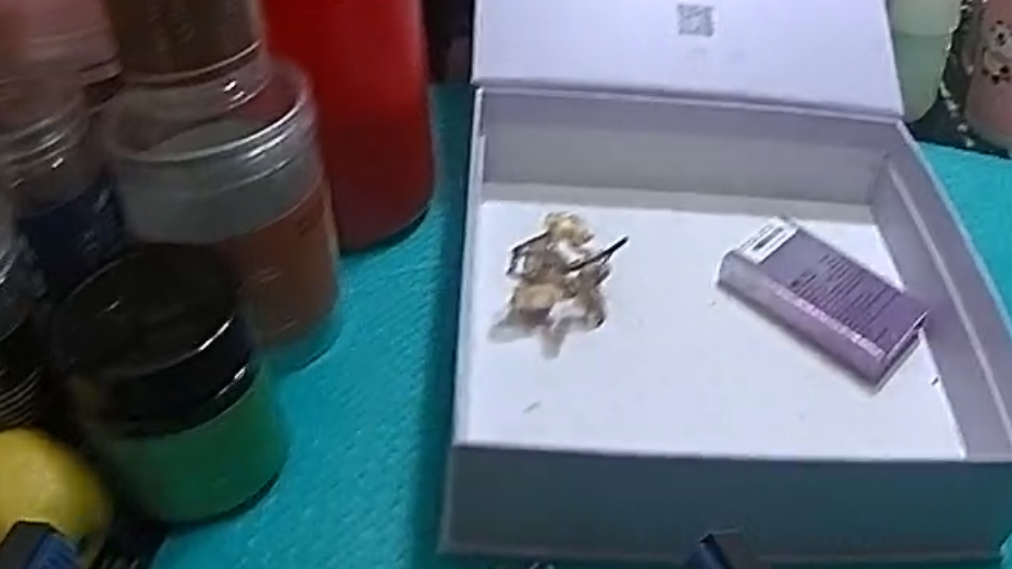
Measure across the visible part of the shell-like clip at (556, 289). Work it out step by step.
Actual span: about 5.2 cm
Edges: (546, 334), (573, 215)
Span in pixels = sqrt((573 - 546)^2 + (334 - 215)^2) = 122 px
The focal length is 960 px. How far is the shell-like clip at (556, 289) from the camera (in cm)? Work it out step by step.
Depth = focal length * actual span / span in pixels = 960 * 5.2 / 122 = 40.9 cm
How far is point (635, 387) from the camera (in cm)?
37.7
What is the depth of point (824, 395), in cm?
36.7
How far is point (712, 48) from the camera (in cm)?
44.3
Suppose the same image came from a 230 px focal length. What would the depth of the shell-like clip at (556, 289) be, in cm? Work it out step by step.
Depth = focal length * actual span / span in pixels = 230 * 5.2 / 122 = 9.8 cm
